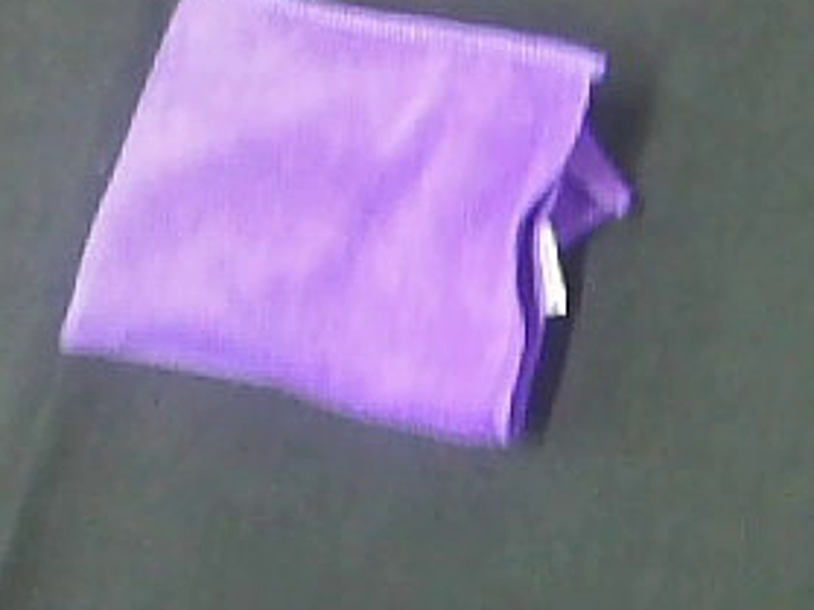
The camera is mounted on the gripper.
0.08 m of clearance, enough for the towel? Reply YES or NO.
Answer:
NO
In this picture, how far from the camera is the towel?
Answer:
0.512 m
